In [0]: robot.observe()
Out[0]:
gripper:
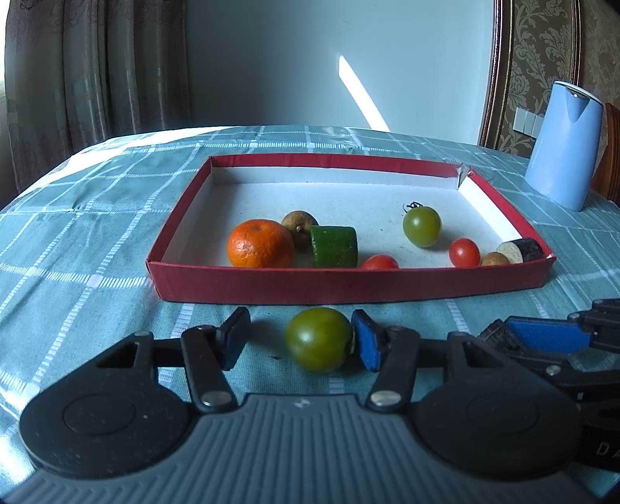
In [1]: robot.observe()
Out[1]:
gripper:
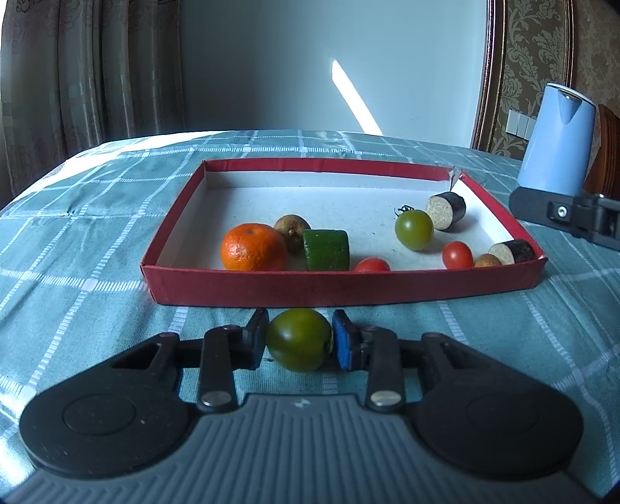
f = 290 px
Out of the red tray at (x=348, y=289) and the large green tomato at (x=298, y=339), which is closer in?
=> That's the large green tomato.
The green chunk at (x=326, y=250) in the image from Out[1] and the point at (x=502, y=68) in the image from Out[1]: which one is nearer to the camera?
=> Pretty sure it's the green chunk at (x=326, y=250) in the image from Out[1].
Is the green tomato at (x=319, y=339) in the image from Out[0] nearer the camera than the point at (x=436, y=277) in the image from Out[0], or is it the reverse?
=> The green tomato at (x=319, y=339) in the image from Out[0] is nearer.
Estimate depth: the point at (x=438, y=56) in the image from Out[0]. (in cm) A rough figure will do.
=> The depth is 80 cm.
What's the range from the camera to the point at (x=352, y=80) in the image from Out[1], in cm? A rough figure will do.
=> I'd say 95 cm.
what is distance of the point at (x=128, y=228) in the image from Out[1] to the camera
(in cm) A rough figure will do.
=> About 25 cm from the camera.
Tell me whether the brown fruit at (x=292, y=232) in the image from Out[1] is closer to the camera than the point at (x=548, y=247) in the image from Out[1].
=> Yes.
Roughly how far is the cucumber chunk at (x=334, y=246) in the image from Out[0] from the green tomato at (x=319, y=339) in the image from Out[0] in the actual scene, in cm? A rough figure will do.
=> 7 cm or so.
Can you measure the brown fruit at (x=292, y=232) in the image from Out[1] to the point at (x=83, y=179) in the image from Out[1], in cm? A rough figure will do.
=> Straight line: 38 cm.
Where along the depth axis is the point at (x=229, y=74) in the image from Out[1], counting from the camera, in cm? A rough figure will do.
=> That's 102 cm.
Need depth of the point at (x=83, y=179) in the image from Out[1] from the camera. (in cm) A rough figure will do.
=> It's roughly 35 cm from the lens.
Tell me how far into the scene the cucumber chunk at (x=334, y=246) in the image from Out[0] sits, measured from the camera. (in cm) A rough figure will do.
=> Depth: 19 cm.
